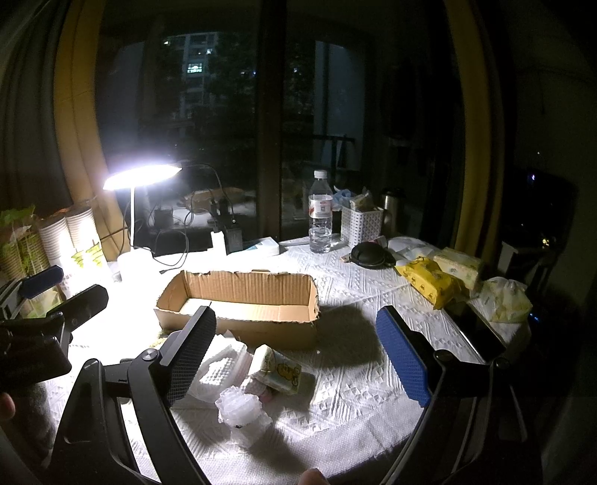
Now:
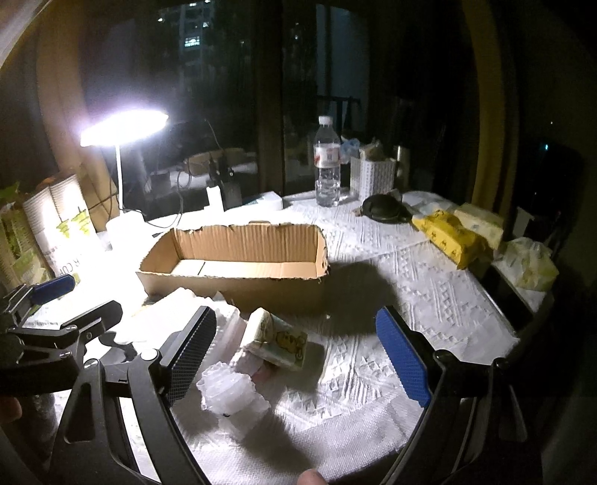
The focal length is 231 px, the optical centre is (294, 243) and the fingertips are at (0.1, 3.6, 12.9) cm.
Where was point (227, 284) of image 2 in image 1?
[235, 324]
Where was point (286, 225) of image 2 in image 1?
[284, 274]
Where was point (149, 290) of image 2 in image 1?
[163, 324]
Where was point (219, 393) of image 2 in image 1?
[235, 408]
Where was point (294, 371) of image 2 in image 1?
[291, 395]
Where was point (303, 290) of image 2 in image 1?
[298, 331]
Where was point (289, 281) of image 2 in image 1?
[287, 324]
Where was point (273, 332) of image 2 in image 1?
[274, 364]
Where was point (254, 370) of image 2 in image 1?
[259, 393]
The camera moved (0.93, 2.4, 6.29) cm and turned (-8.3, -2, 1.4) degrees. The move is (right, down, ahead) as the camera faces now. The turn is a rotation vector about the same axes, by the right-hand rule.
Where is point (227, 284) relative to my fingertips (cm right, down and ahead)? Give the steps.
Same point in image 1: (235, 324)
Lens distortion: small
Corrected for the turn = (235, 324) rotated by (8.3, 2, -1.4) degrees = (247, 289)
Shift in x = 247 - 227 = 20 px
Pixels from centre = 247 - 294 = -47 px
Depth = (focal length × move right - pixels from centre × move ahead) / shift = (231 × 0.93 - (-47) × 6.29) / 20 = (214.83 - (-295.63)) / 20 = 510.46 / 20 = 25.5 cm
Right of the camera ≈ -7.9 cm
Down from the camera ≈ 4.7 cm
Offset = (right, down, depth) - fingertips = (-7.9, 4.7, 25.5) - (0.1, 3.6, 12.9) = (-8.0, 1.1, 12.6) cm
Between the fingers? no
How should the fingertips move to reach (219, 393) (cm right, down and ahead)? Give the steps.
Same point in image 1: (235, 408)
Lens distortion: significant, but it mostly cancels in the depth
Corrected for the turn = (235, 408) rotated by (8.3, 2, -1.4) degrees = (251, 362)
Shift in x = 251 - 219 = 32 px
Pixels from centre = 251 - 294 = -43 px
Depth = (focal length × move right - pixels from centre × move ahead) / shift = (231 × 0.93 - (-43) × 6.29) / 32 = (214.83 - (-270.47)) / 32 = 485.3 / 32 = 15.2 cm
Right of the camera ≈ -6.1 cm
Down from the camera ≈ 12.2 cm
Offset = (right, down, depth) - fingertips = (-6.1, 12.2, 15.2) - (0.1, 3.6, 12.9) = (-6.2, 8.6, 2.3) cm
Between the fingers? no
